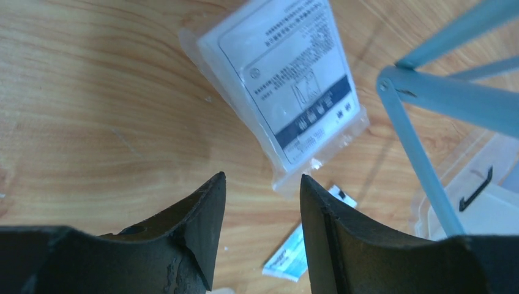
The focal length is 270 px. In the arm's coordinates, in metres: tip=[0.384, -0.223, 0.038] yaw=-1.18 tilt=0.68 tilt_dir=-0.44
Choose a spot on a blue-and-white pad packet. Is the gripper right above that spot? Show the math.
Blue-and-white pad packet: pixel (287, 264)
Spot straight below the gripper: (238, 159)
Error right in the image ≈ 0.049 m
Error up in the image ≈ -0.128 m
Image right, in the arm's axes = (cos(yaw), sin(yaw)) = (cos(-1.18), sin(-1.18)) = (0.381, -0.925)
Image up, in the arm's axes = (-sin(yaw), cos(yaw)) = (0.925, 0.381)
Move = error right * image right + error up * image up = 0.049 * (0.381, -0.925) + (-0.128) * (0.925, 0.381) = (-0.100, -0.094) m
Goal = tip + move = (0.384, -0.223) + (-0.100, -0.094) = (0.284, -0.317) m
Length of the move = sqrt((-0.100)^2 + (-0.094)^2) = 0.137 m
Lined up (within 0.02 m)? 0.137 >= 0.02, so no
